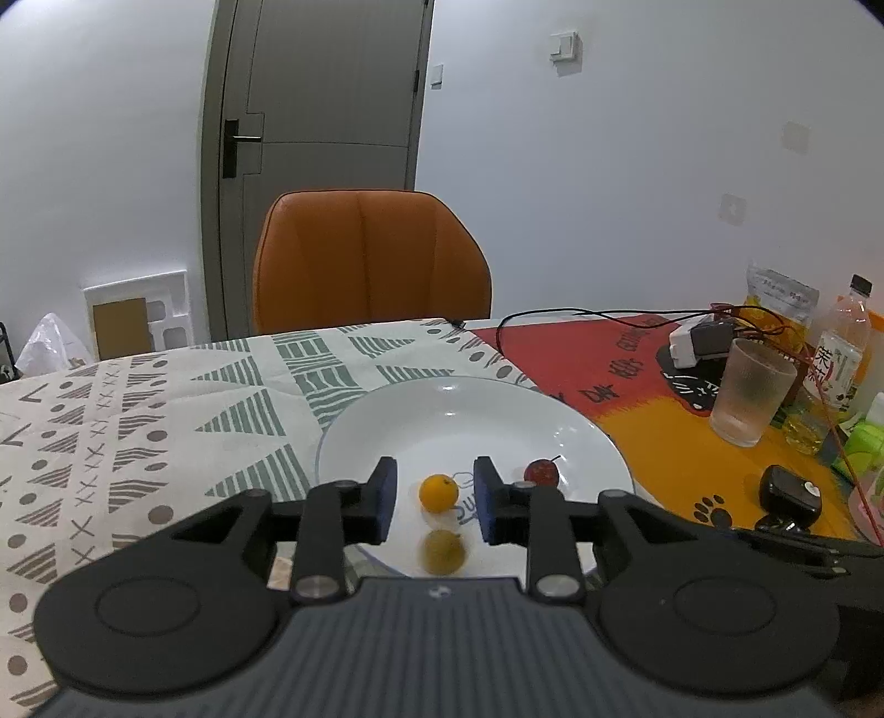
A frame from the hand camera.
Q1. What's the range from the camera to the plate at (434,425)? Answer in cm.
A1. 32.3 cm

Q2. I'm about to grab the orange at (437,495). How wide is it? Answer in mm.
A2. 25 mm

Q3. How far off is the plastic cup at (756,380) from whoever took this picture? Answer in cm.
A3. 32.7 cm

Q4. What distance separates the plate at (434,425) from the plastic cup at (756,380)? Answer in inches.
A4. 13.0 in

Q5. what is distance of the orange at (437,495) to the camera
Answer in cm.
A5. 24.8 cm

